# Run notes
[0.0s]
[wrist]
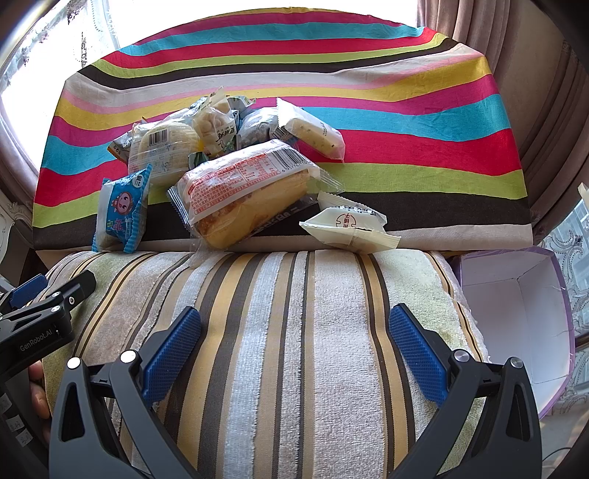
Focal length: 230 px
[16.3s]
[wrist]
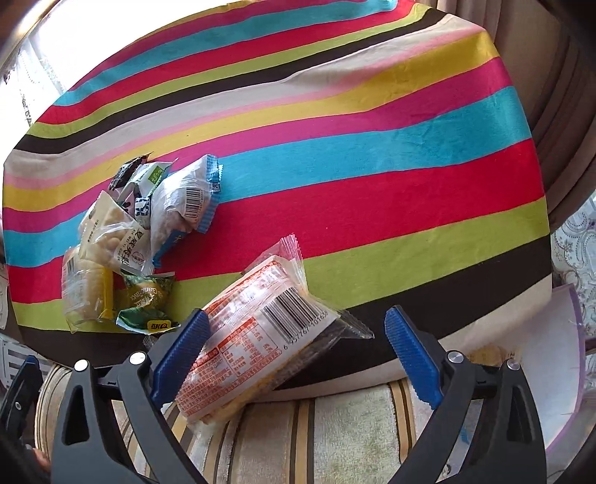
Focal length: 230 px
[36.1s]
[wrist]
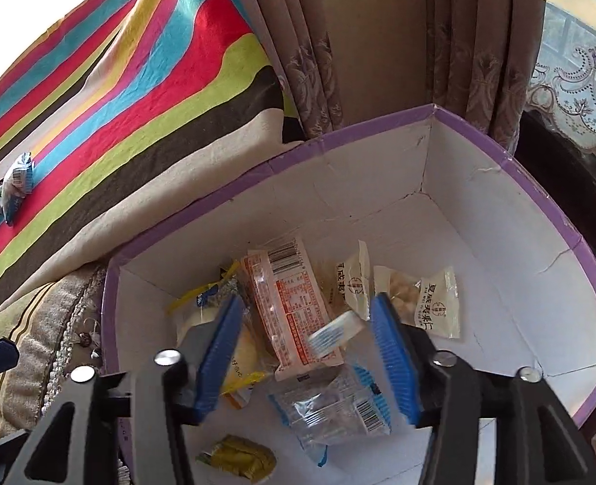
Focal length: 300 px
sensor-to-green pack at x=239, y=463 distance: 0.203 meters
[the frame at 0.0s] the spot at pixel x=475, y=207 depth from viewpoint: 0.203 meters
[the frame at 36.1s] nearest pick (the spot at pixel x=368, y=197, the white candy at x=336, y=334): the white candy at x=336, y=334
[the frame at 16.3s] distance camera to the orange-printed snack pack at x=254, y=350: 0.104 meters
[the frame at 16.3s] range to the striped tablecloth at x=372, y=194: 0.192 meters
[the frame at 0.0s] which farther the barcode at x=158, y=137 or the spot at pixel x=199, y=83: the spot at pixel x=199, y=83
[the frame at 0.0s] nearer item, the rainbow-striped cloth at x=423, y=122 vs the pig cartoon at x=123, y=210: the pig cartoon
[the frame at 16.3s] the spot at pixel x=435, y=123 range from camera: 0.209 meters
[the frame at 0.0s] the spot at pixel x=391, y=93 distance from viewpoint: 0.318 meters
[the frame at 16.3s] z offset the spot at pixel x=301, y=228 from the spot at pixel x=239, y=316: 0.069 meters
